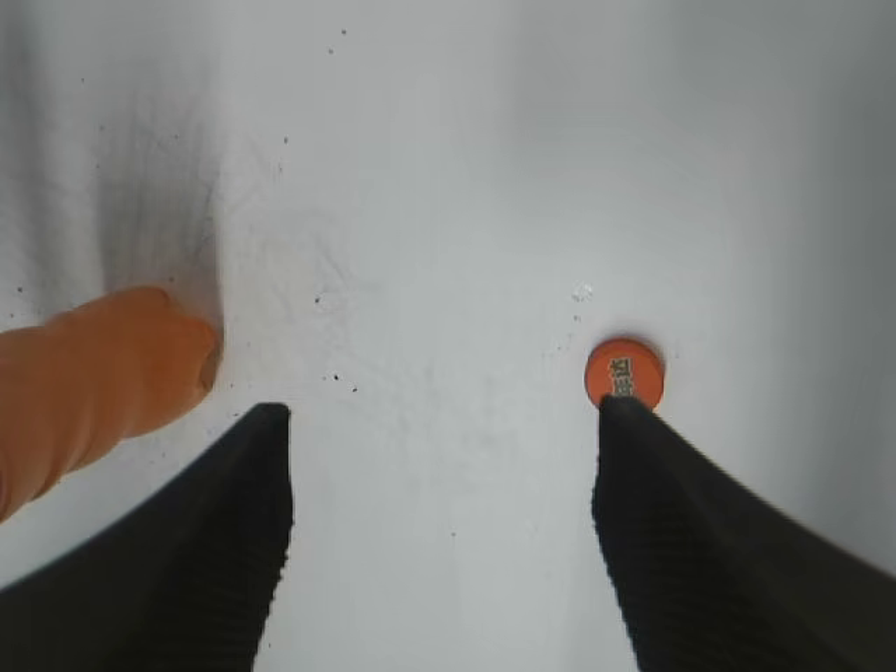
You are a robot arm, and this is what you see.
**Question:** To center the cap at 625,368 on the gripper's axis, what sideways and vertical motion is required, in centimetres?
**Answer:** right: 6.9cm, down: 5.2cm

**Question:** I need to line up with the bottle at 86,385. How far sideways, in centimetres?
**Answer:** left: 12.3cm

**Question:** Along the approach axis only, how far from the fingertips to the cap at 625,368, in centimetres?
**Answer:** 12.1cm

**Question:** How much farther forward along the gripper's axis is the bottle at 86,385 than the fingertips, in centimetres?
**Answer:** 11.3cm

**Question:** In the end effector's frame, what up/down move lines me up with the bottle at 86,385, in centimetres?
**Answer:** down: 5.1cm

